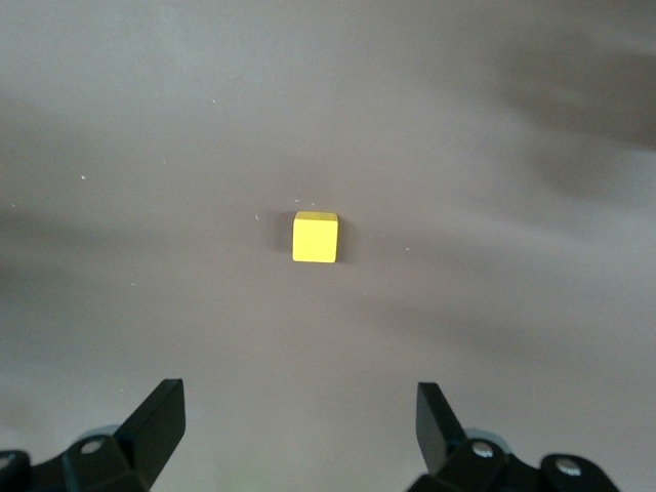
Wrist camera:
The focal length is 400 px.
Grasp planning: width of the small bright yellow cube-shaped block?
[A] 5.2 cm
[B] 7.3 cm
A
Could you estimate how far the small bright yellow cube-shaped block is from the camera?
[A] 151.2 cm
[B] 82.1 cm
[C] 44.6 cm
C
